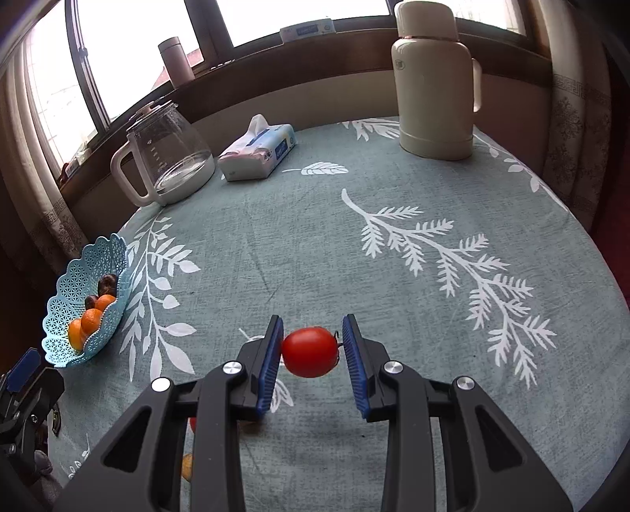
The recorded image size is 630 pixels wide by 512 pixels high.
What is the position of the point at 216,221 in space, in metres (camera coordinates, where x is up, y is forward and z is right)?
(0.051, 0.303, -0.129)

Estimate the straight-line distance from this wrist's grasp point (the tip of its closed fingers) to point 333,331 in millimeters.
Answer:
46

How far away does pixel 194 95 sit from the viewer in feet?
1.519

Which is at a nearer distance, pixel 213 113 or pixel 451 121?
pixel 451 121

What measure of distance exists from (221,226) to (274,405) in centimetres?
22.6

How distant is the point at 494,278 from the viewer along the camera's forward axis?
15.8cm

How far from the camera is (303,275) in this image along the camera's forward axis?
0.213 meters

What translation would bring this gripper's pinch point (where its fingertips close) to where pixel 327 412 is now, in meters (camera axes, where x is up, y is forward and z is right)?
(-0.060, 0.002, 0.008)

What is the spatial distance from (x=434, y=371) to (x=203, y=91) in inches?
27.38

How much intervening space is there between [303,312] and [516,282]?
0.604 ft

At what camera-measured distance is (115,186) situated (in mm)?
616

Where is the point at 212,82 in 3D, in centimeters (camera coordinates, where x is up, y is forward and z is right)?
(44.1, 44.4, -25.0)

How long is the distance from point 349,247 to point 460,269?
10.2 centimetres

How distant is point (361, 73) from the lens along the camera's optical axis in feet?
1.444

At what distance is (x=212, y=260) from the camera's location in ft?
0.849

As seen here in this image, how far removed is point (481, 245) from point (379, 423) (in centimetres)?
17.2

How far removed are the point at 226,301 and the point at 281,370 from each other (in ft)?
0.298

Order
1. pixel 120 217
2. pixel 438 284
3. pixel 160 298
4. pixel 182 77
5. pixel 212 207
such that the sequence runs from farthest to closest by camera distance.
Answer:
pixel 120 217, pixel 182 77, pixel 212 207, pixel 160 298, pixel 438 284

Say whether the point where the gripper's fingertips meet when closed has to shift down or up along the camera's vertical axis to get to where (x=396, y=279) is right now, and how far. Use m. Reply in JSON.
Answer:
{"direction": "up", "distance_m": 0.021}

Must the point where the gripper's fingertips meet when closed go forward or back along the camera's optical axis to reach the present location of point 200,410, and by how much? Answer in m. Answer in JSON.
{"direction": "back", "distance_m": 0.076}

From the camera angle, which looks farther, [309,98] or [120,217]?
[120,217]

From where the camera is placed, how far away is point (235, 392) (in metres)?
0.067

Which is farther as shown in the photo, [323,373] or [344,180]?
[344,180]

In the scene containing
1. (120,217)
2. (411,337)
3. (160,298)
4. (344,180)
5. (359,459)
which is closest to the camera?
(359,459)

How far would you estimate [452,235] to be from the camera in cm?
20.0

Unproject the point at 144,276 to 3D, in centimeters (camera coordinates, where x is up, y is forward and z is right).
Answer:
(-2.3, 27.8, -23.4)

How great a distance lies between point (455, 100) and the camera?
0.758 ft
